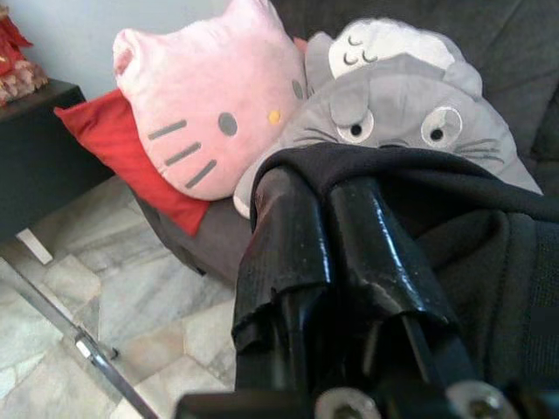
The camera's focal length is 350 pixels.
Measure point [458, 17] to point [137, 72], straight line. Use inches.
Around 25.5in.
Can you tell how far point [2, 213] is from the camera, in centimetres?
Roughly 108.5cm from the viewpoint.
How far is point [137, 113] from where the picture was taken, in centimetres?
62.1cm from the camera.
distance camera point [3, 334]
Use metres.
I'd estimate 1.121m.
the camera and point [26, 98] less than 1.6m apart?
Yes.
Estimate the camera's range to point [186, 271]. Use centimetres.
Looks like 119.9cm.
